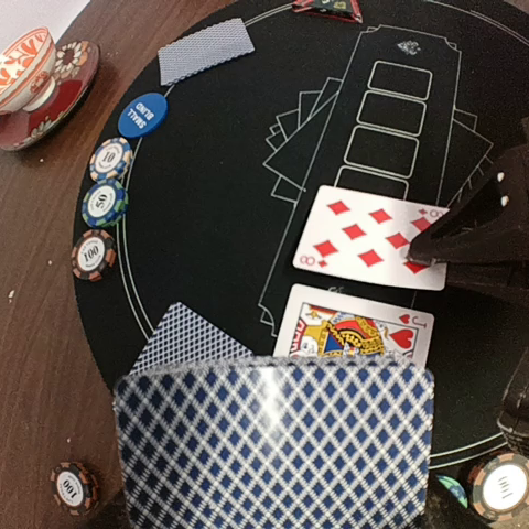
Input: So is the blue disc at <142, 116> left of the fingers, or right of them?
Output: left
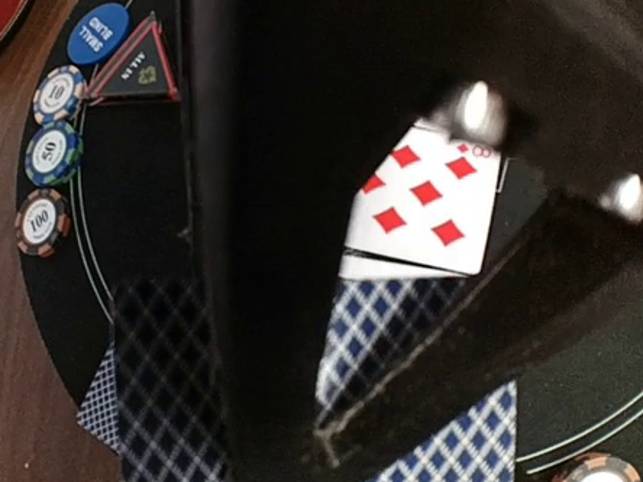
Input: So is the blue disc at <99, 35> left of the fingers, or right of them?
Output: left
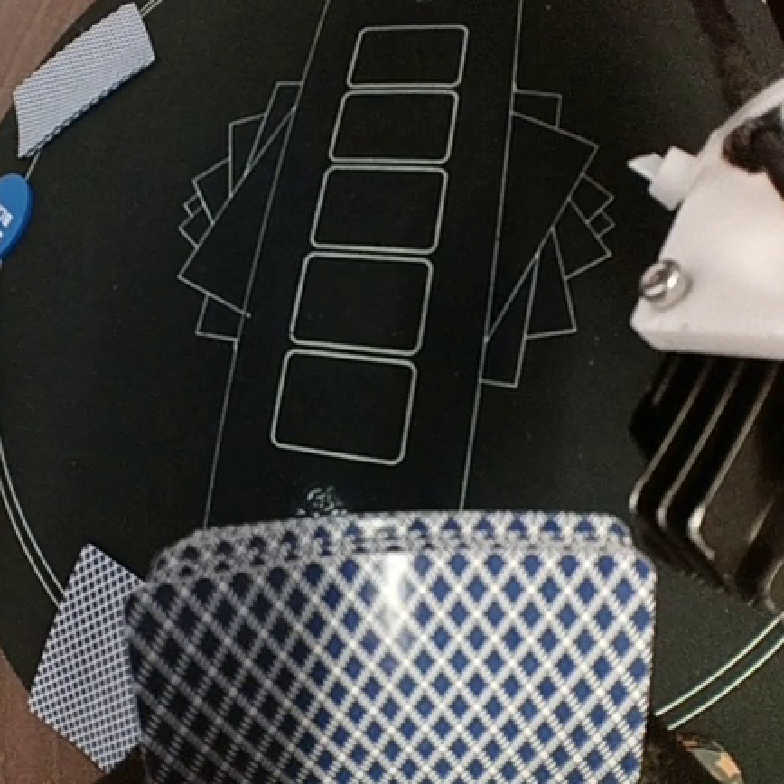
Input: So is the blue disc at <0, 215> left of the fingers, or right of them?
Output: left
